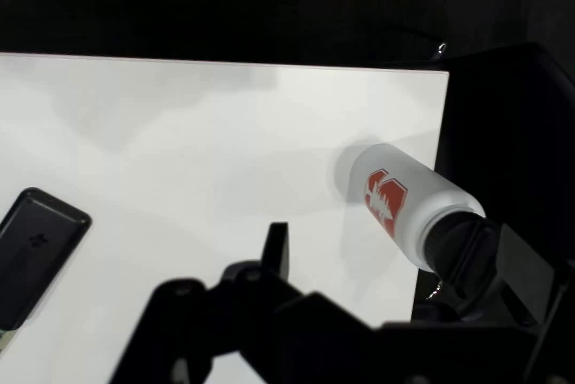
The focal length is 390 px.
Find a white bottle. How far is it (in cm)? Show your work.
Position in the image: (409, 196)
Opposite edges: (383, 226), (434, 172)
Span in pixels = sqrt((434 - 383)^2 + (226 - 172)^2) = 74 px
Real span: about 8.1 cm
Depth = focal length * real span / span in pixels = 390 * 8.1 / 74 = 42.7 cm
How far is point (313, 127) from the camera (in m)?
0.538
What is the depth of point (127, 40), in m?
1.136
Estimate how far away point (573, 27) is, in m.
1.436
